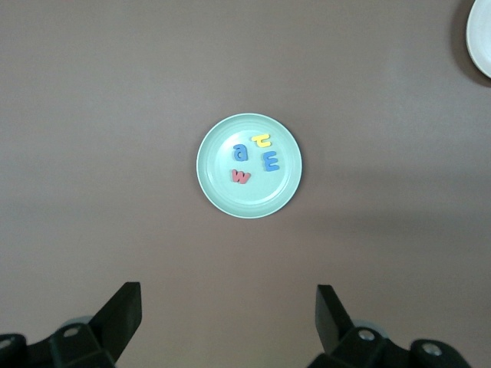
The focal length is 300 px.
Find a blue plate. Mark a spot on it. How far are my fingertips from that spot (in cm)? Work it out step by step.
Where the fingertips would meet: pixel (229, 299), depth ≈ 16.4 cm
Blue plate: pixel (249, 159), depth ≈ 58.0 cm
Forward = object depth − fingertip depth = 58.0 − 16.4 = 41.6 cm
Right of the fingertips ≈ 1.4 cm
Down from the fingertips ≈ -11.7 cm
Total distance = √(forward² + right² + down²) = √(41.6² + 1.4² + (-11.7)²) = 43.2 cm
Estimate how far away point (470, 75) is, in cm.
53.8
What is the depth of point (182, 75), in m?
0.567
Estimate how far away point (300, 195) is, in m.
0.590
